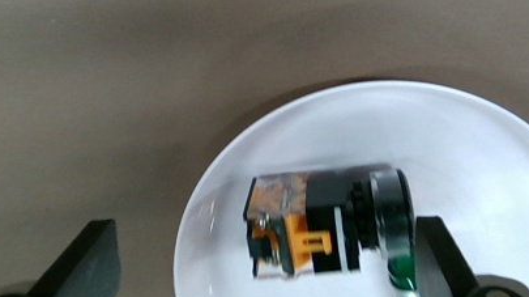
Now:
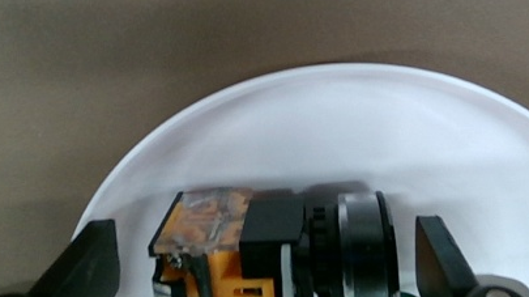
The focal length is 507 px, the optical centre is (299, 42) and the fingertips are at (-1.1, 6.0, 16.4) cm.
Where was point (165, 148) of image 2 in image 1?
[243, 147]
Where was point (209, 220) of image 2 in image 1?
[279, 195]
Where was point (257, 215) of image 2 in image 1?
[314, 189]
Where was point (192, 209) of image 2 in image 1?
[266, 189]
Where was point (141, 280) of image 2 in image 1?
[230, 242]
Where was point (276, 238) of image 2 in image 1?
[330, 203]
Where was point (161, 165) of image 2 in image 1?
[239, 160]
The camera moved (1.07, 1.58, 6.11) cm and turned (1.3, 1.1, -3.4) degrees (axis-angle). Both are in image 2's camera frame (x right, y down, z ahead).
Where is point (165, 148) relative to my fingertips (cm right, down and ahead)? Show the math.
In image 1: (243, 147)
Lens distortion: small
Without the rotation = (243, 147) rotated by (-1.3, -1.1, 3.4) degrees = (226, 155)
Shift in x = 226 − 165 = 61 px
Pixels from centre = 226 − 299 = -73 px
Depth = (focal length × move right − pixels from centre × move ahead) / shift = (507 × 1.07 − (-73) × 6.11) / 61 = (542.49 − (-446.03)) / 61 = 988.52 / 61 = 16.2 cm
Right of the camera = (x − centre x) × depth / focal length = (165 − 299) × 16.2 / 507 = -4.3 cm
Down from the camera = (y − centre y) × depth / focal length = (148 − 42) × 16.2 / 507 = 3.4 cm
From the fingertips = (right, down, depth) − fingertips = (-4.3, 3.4, 16.2) − (-1.1, 6.0, 16.4) = (-3.2, -2.6, -0.2) cm
Would the fingertips close on that exact spot? no
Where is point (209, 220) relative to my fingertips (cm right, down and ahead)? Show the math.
In image 1: (279, 195)
Lens distortion: small
Without the rotation = (279, 195) rotated by (-1.3, -1.1, 3.4) degrees = (260, 206)
Shift in x = 260 − 209 = 51 px
Pixels from centre = 260 − 299 = -39 px
Depth = (focal length × move right − pixels from centre × move ahead) / shift = (507 × 1.07 − (-39) × 6.11) / 51 = (542.49 − (-238.29)) / 51 = 780.78 / 51 = 15.3 cm
Right of the camera = (x − centre x) × depth / focal length = (209 − 299) × 15.3 / 507 = -2.7 cm
Down from the camera = (y − centre y) × depth / focal length = (220 − 42) × 15.3 / 507 = 5.4 cm
From the fingertips = (right, down, depth) − fingertips = (-2.7, 5.4, 15.3) − (-1.1, 6.0, 16.4) = (-1.6, -0.6, -1.1) cm
Would the fingertips close on that exact spot? yes
